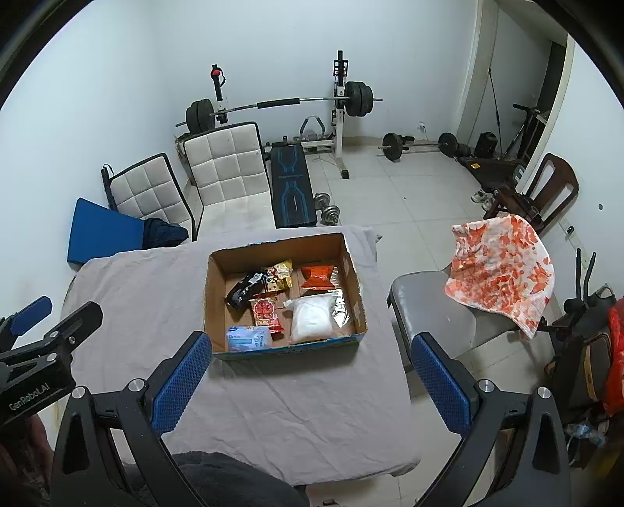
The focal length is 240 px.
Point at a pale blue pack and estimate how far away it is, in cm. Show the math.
Pixel: (248, 338)
Edge pixels: (248, 326), (250, 351)
Size in pixels = √((250 − 248)² + (351 − 326)²) = 25 px
Actual size ≈ 5.5 cm
Depth = focal length × actual size ÷ size in pixels = 240 × 5.5 ÷ 25 = 52.8 cm
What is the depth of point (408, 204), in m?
1.855
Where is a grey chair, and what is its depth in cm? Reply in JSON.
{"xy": [433, 312], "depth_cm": 88.6}
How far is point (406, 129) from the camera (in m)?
2.244
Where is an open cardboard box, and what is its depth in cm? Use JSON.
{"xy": [353, 273], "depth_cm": 53.5}
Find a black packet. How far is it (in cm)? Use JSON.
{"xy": [244, 291], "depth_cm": 57.7}
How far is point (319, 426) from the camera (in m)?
0.443
